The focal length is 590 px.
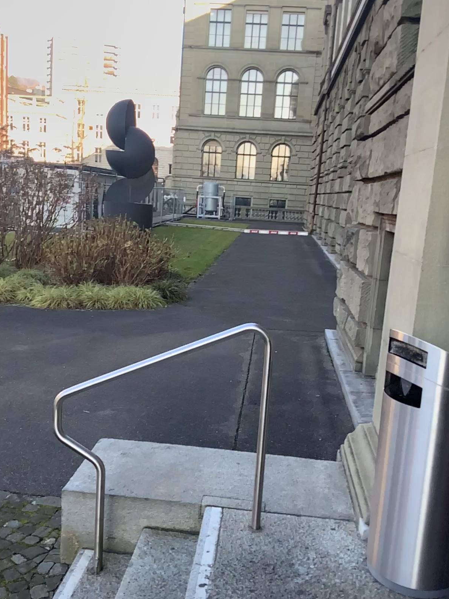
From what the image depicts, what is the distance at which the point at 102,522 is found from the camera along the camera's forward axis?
3.02m

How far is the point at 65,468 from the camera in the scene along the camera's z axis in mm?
4096

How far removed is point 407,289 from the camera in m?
2.81

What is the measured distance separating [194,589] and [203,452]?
1.28 m

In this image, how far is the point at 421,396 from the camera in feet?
7.42

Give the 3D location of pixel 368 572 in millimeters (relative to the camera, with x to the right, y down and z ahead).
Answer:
(606, 1149, 2508)

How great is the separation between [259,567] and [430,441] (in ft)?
2.95

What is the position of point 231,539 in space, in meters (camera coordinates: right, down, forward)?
(0.03, 1.09, 2.70)

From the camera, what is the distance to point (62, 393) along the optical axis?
2675 mm

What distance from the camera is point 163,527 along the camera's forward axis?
3.01 meters

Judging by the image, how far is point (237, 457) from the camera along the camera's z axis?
354 centimetres

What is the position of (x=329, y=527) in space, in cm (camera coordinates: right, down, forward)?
(50, 109, 285)

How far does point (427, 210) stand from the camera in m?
2.63

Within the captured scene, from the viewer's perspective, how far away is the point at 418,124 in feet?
8.92

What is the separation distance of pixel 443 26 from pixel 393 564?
2249 millimetres

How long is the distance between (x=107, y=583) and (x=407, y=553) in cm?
135
